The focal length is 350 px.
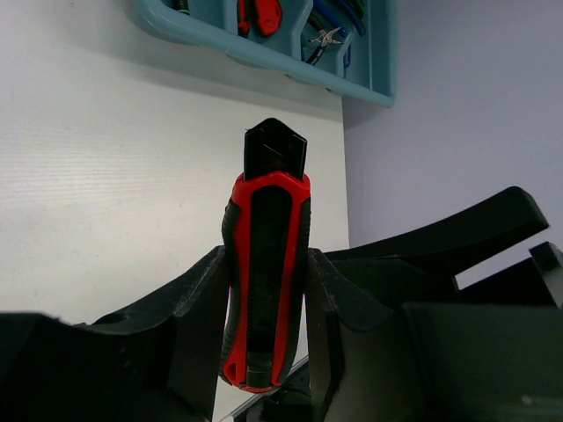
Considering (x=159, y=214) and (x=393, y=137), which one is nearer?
(x=159, y=214)

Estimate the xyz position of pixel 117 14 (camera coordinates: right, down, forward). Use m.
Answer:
(-0.157, -0.198, 0.332)

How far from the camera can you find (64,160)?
0.299 meters

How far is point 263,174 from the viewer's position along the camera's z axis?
0.118m

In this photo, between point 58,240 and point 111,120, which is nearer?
point 58,240

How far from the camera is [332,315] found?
0.247 feet

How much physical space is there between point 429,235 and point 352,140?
1.935 feet

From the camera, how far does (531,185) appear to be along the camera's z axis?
1.783ft

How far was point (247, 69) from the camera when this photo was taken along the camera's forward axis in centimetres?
47.2

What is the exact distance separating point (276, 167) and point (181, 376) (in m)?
0.070

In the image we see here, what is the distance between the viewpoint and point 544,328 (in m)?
0.033

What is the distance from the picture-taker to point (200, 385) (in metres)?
0.092

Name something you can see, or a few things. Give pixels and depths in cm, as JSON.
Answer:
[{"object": "knife", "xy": [266, 211], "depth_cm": 12.4}]

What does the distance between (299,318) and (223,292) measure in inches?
1.90

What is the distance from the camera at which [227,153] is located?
446 mm

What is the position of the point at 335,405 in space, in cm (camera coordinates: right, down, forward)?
(1.2, 4.0, 7.3)

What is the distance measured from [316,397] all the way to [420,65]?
667 mm

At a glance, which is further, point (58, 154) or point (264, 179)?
point (58, 154)
